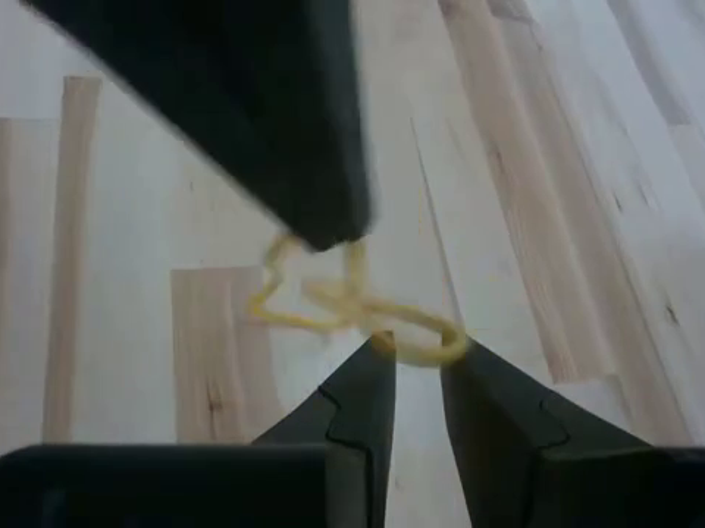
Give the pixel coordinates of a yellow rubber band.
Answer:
(341,299)

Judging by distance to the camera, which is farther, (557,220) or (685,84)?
(685,84)

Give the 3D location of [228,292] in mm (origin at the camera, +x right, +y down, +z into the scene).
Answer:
(-54, 13, 211)

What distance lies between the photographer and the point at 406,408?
213 millimetres

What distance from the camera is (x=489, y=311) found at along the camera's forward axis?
0.245 meters

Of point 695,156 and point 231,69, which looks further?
point 695,156

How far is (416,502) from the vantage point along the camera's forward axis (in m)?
0.198

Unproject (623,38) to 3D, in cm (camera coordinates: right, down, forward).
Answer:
(22.7, -18.9, 38.7)

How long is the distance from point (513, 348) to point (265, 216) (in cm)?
14.1

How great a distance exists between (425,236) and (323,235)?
0.179 metres

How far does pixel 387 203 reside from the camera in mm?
253

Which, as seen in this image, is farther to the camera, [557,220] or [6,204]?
[557,220]

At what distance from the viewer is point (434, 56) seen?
31.0 cm

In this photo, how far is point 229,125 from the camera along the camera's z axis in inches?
2.67

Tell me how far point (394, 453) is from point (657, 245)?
0.227 metres

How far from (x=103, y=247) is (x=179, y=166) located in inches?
2.02

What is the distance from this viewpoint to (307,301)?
0.721 ft

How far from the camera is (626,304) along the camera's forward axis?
0.900 ft
